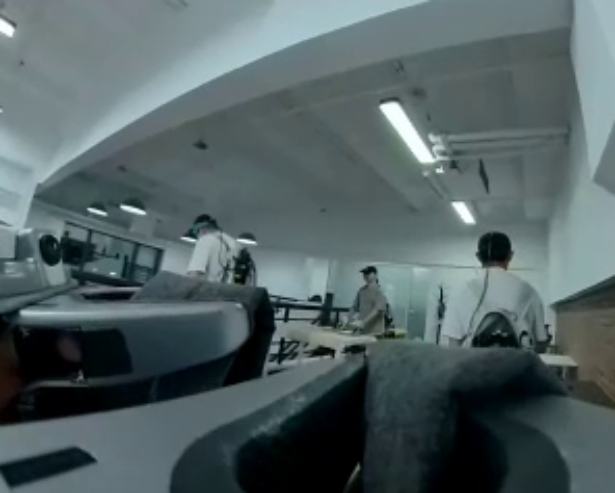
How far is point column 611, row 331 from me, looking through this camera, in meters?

1.426m.

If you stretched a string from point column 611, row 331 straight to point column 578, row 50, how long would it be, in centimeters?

181.0cm.

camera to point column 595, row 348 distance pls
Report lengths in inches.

71.4in.

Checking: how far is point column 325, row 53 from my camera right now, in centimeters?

117.9cm.

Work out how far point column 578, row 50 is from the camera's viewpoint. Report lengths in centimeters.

62.8cm.

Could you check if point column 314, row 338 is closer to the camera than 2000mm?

No.

